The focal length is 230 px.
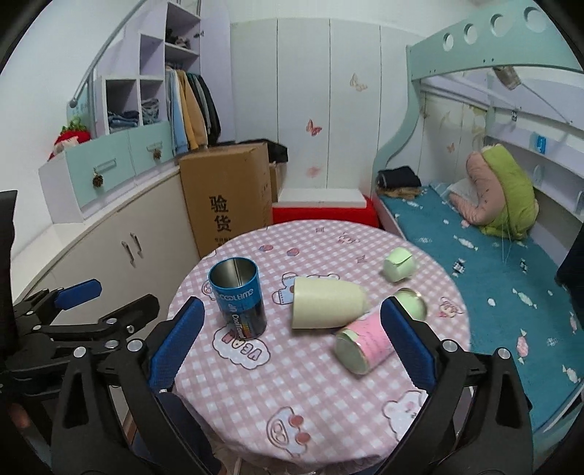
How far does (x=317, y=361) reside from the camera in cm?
27.5

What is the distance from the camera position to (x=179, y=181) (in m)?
1.119

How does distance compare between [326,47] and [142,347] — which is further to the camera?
[326,47]

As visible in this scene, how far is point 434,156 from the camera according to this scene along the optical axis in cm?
156.7

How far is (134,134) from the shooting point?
0.802 metres

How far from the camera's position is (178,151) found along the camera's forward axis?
1.153 m

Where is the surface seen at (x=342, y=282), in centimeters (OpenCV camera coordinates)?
(7.3, 6.8, 31.7)

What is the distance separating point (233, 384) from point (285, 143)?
66.76 inches

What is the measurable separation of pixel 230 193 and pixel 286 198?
59.1 centimetres

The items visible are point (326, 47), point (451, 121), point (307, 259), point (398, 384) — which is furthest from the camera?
point (451, 121)

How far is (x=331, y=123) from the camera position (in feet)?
5.113

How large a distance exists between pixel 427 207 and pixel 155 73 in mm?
1992

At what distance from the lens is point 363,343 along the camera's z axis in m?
0.229

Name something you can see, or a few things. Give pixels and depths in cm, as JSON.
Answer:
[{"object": "tall brown cardboard box", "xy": [226, 197], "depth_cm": 115.0}, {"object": "pale yellow-green plastic cup", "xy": [326, 305], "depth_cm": 29.0}, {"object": "small pale-green box", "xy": [398, 265], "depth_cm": 37.2}, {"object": "round table", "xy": [328, 395], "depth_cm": 22.8}, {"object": "upright blue metal tin", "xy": [239, 297], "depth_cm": 26.1}, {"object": "toppled pink-labelled tin", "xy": [368, 337], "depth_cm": 23.3}]

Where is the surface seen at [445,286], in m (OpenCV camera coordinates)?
(0.309, 0.104, 0.370)

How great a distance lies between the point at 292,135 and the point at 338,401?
5.644 ft

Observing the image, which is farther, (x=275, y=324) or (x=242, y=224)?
(x=242, y=224)

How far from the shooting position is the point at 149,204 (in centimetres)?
88.9
